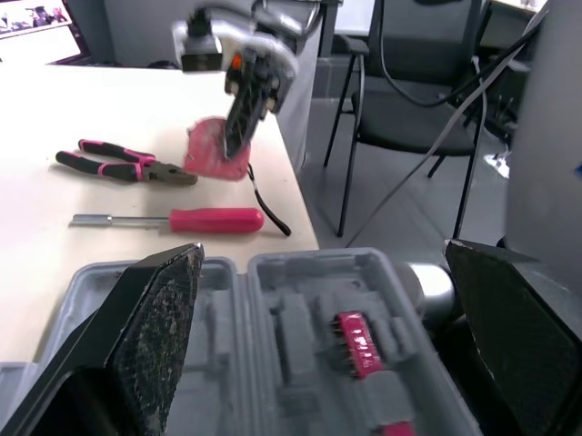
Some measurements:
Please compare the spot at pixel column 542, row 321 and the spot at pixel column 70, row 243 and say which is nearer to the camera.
spot at pixel column 542, row 321
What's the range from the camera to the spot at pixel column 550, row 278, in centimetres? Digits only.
7.1
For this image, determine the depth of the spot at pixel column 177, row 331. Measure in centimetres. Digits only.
7.9
